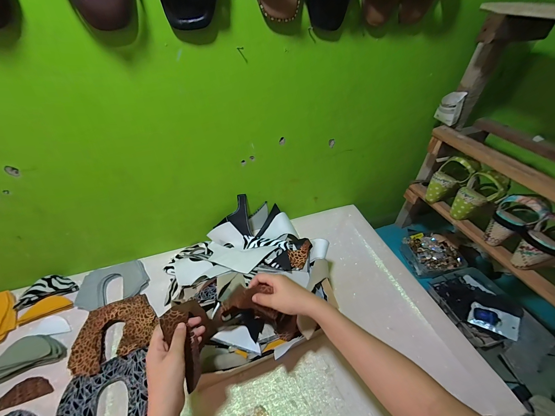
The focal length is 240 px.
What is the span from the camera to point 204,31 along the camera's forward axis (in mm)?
416

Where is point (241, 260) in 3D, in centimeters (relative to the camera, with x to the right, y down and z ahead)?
(-8.9, 13.1, 59.3)

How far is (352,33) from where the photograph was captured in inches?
19.83

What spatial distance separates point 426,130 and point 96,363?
1062 millimetres

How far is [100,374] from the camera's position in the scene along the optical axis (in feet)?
1.606

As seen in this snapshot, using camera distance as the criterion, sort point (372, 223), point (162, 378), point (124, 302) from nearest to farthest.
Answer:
point (162, 378)
point (124, 302)
point (372, 223)

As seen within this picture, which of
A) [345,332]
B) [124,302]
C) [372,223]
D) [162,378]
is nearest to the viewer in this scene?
[162,378]

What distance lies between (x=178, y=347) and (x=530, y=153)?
0.925m

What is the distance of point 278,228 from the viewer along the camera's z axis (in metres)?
0.743

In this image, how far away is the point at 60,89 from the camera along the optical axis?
1.346ft

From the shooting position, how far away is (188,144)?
1.764 ft

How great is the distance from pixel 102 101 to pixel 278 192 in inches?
18.24

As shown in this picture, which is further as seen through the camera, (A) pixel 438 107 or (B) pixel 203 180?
(A) pixel 438 107

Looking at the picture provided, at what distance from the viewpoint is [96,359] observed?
0.506 metres

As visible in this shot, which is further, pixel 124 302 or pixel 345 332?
pixel 124 302

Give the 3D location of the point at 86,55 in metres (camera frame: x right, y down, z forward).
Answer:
(-0.311, -0.249, 0.389)

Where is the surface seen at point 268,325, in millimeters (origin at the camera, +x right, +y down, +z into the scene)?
(-19, 248, 503)

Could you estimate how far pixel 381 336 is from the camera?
567 mm

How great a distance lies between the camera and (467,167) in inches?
24.89

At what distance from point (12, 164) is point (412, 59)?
2.999 feet

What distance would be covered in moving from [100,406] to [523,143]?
115.2 cm

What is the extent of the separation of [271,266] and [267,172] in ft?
0.855

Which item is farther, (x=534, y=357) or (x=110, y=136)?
(x=534, y=357)
